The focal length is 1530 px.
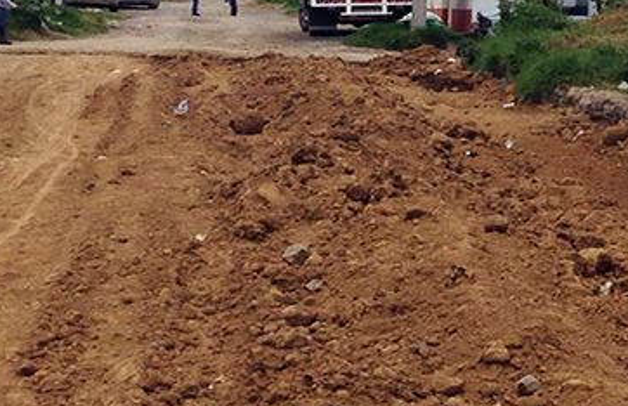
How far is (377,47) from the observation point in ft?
111

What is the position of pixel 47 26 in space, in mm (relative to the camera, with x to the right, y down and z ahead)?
(-6233, -4121, 35670)

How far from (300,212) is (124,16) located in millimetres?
38106

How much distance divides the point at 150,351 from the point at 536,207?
4.55 metres

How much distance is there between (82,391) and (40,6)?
2893cm

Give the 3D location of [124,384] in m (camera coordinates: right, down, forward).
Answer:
(-0.90, 0.86, 7.27)

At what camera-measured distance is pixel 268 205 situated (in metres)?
11.0

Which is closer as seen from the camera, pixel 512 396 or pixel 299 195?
pixel 512 396

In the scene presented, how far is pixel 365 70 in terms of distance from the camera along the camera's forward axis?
25.4 m

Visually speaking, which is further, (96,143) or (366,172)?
(96,143)

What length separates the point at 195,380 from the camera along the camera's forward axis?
7.28 m

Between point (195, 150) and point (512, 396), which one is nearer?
point (512, 396)

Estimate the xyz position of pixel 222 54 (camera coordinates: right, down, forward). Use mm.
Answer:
(-1660, -2704, 27889)

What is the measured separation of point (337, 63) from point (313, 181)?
12.9 metres

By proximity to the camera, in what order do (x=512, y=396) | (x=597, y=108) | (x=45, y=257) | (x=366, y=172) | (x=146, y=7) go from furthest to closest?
(x=146, y=7)
(x=597, y=108)
(x=366, y=172)
(x=45, y=257)
(x=512, y=396)

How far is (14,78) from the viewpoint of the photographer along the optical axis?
872 inches

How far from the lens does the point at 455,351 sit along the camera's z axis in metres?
7.08

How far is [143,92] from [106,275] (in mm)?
10692

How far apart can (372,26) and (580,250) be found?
26325 millimetres

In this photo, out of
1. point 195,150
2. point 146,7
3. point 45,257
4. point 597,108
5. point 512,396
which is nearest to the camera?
point 512,396

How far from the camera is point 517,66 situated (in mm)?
22863

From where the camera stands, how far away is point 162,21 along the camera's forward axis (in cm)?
4467

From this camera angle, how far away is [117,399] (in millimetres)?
7080
